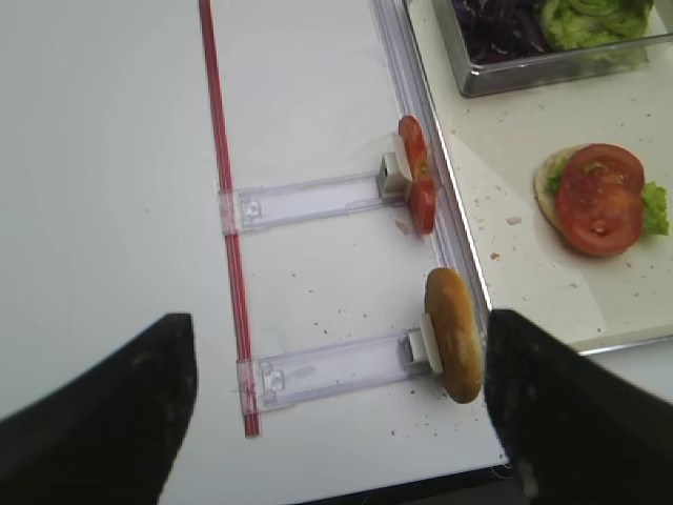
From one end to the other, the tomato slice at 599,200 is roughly 9.0 centimeters.
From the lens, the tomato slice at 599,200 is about 39.2 centimeters away.
